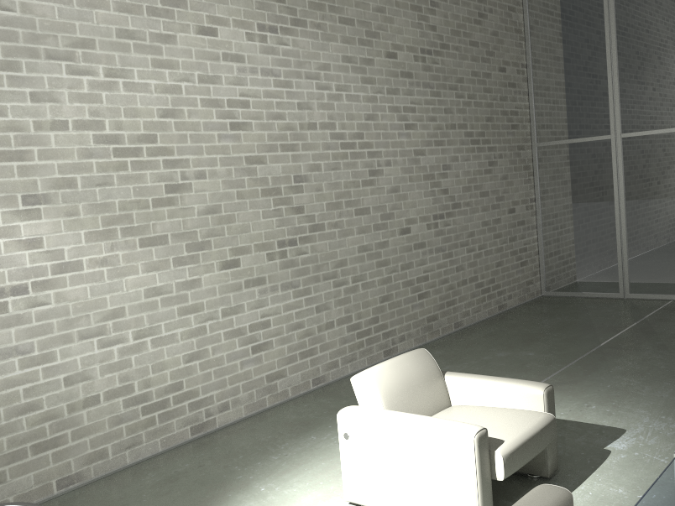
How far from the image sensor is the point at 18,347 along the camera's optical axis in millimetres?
4319

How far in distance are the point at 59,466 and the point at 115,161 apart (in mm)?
1962

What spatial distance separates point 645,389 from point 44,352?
4289 mm

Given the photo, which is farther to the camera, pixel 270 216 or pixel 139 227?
pixel 270 216

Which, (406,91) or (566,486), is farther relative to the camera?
(406,91)

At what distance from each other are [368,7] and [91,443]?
467cm

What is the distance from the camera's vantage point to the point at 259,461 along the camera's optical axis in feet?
15.9

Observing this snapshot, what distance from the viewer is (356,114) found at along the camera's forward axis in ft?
22.7

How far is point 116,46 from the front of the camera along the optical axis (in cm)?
486

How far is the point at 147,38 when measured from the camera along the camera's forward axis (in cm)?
506

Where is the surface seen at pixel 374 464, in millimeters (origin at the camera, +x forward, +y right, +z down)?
(3875, 188, 1096)

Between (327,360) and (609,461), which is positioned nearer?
(609,461)

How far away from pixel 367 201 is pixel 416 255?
99 centimetres

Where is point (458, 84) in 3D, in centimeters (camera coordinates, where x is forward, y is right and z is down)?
(842, 136, -190)

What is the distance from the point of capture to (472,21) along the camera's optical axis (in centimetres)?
867

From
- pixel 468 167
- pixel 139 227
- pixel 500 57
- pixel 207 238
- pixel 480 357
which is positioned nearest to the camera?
pixel 139 227

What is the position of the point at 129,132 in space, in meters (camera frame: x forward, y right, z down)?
(4.94, -1.40, -0.81)

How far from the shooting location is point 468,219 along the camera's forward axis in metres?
8.55

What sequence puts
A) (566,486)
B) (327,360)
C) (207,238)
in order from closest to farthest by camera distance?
(566,486) → (207,238) → (327,360)

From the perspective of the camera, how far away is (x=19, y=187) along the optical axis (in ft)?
14.2

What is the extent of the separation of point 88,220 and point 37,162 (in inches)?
19.2

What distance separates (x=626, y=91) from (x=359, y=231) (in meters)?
4.29

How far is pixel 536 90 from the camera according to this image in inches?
385
